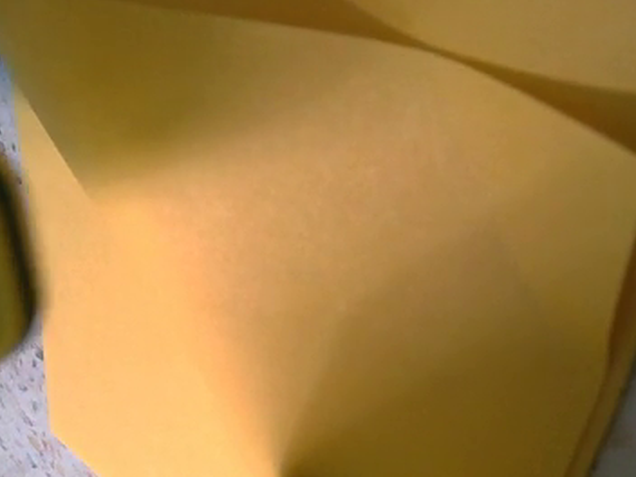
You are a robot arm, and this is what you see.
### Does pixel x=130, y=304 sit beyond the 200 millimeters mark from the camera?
No

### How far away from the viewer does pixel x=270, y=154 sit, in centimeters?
I'd estimate 7.2 centimeters.

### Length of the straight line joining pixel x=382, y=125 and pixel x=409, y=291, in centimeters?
1.6 centimeters or so.

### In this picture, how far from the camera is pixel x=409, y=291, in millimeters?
Around 66 millimeters.

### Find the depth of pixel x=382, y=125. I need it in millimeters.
The camera is 61 millimeters from pixel x=382, y=125.

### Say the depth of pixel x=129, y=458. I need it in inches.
Estimated at 4.8 inches.

